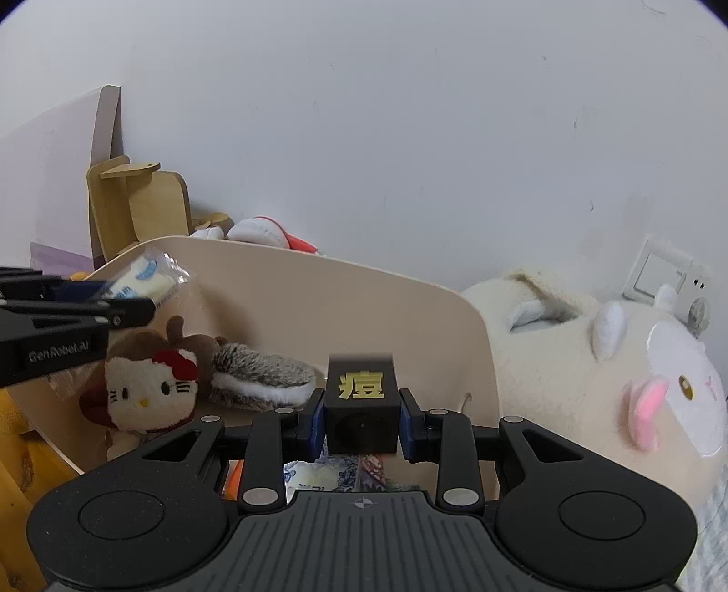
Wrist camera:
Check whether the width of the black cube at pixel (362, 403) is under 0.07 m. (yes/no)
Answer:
Yes
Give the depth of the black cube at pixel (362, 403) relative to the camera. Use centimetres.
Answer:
12.2 cm
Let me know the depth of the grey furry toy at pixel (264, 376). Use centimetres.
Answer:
25.0 cm
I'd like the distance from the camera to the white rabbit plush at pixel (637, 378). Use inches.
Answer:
6.0 in
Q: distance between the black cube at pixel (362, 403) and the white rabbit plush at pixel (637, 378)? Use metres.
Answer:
0.166 m
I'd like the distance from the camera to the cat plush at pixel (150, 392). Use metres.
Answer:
0.182 m
